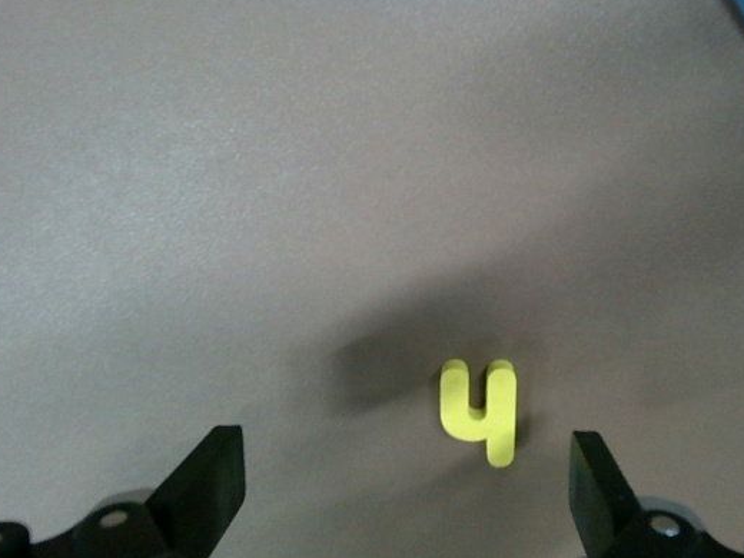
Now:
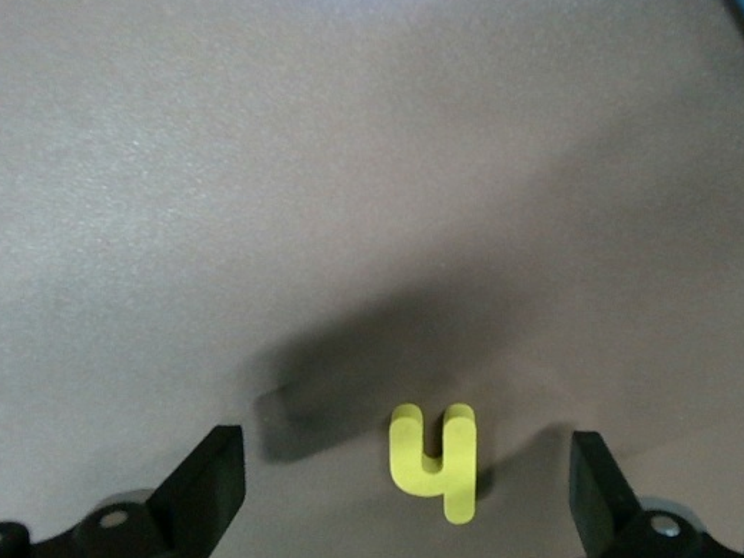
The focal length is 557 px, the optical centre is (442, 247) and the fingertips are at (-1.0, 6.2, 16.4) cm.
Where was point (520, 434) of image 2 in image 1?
[554, 388]
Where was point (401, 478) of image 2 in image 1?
[450, 424]
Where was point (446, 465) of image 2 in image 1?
[489, 413]
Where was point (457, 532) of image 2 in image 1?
[498, 475]
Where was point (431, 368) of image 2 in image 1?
[476, 330]
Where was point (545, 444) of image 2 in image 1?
[577, 398]
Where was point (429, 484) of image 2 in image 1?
[474, 430]
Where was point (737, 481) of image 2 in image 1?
out of view
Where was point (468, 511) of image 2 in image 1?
[508, 455]
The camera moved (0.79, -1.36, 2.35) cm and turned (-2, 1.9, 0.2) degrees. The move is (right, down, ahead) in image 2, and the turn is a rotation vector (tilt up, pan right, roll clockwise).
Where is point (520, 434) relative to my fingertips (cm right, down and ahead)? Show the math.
Same point in image 1: (554, 388)
Lens distortion: small
Without the rotation = (554, 388) rotated by (2, -1.9, -0.2) degrees = (535, 366)
Shift in y = 366 - 434 = -68 px
Pixels from centre = 366 - 247 = 119 px
Depth = (focal length * move down - pixels from centre * move ahead) / shift = (557 * (-1.36) - 119 * 2.35) / (-68) = (-757.52 - 279.65) / (-68) = -1037.17 / (-68) = 15.3 cm
Right of the camera = (x - centre x) * depth / focal length = (520 - 442) * 15.3 / 557 = 2.1 cm
Down from the camera = (y - centre y) * depth / focal length = (434 - 247) * 15.3 / 557 = 5.1 cm
Offset = (right, down, depth) - fingertips = (2.1, 5.1, 15.3) - (-1.0, 6.2, 16.4) = (3.1, -1.1, -1.1) cm
Would closing now pinch that exact spot? maybe
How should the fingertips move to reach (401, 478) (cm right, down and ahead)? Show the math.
Same point in image 1: (450, 424)
Lens distortion: small
Without the rotation = (450, 424) rotated by (2, -1.9, -0.2) degrees = (432, 403)
Shift in y = 403 - 478 = -75 px
Pixels from centre = 403 - 247 = 156 px
Depth = (focal length * move down - pixels from centre * move ahead) / shift = (557 * (-1.36) - 156 * 2.35) / (-75) = (-757.52 - 366.6) / (-75) = -1124.12 / (-75) = 15.0 cm
Right of the camera = (x - centre x) * depth / focal length = (401 - 442) * 15.0 / 557 = -1.1 cm
Down from the camera = (y - centre y) * depth / focal length = (478 - 247) * 15.0 / 557 = 6.2 cm
Offset = (right, down, depth) - fingertips = (-1.1, 6.2, 15.0) - (-1.0, 6.2, 16.4) = (-0.1, 0.0, -1.4) cm
Would closing now pinch that exact spot? yes
